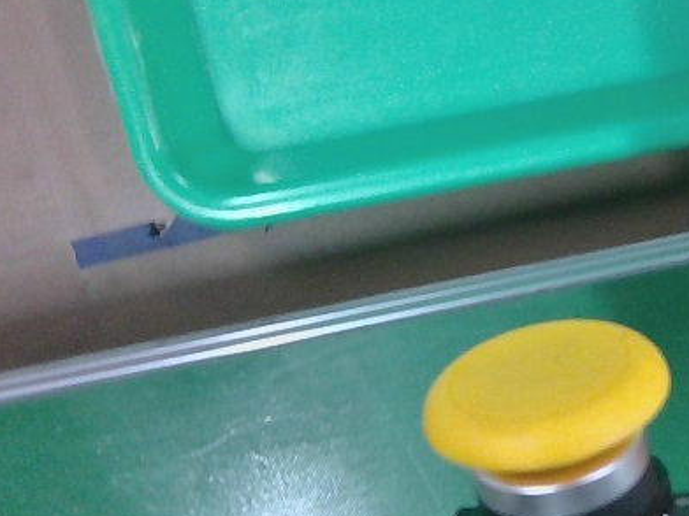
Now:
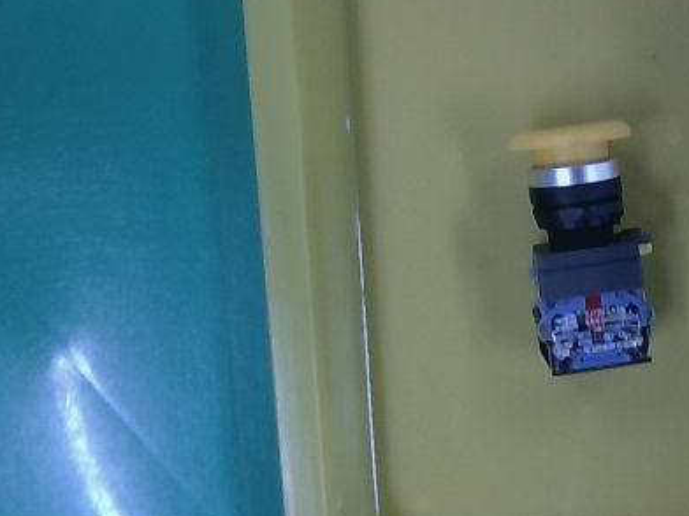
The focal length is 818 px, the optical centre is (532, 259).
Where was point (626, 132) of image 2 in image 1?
out of view
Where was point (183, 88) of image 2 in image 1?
out of view
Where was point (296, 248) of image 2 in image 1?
out of view
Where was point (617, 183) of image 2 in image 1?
out of view
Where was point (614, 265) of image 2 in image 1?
out of view
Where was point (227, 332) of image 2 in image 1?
out of view
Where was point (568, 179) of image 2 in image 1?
out of view
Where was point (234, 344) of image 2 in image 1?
out of view
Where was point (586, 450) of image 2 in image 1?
out of view
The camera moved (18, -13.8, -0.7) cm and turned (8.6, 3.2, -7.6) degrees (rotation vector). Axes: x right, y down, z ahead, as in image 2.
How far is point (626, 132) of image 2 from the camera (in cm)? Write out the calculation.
Same point in image 1: out of view, so can't triangulate
Depth by eye ~ 25.4 cm
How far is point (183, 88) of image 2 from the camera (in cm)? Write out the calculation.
Same point in image 1: out of view, so can't triangulate
Depth by eye ~ 26.8 cm
